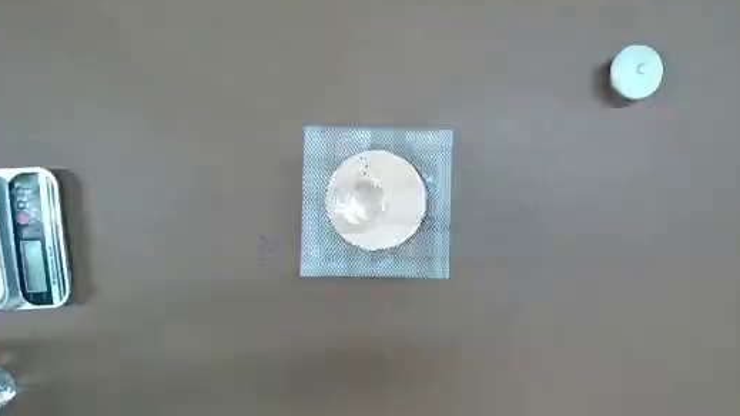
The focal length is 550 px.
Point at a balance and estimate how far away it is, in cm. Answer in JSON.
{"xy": [26, 255], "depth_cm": 57.5}
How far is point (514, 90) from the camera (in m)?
0.58
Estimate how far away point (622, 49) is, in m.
0.57
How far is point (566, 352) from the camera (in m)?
0.60
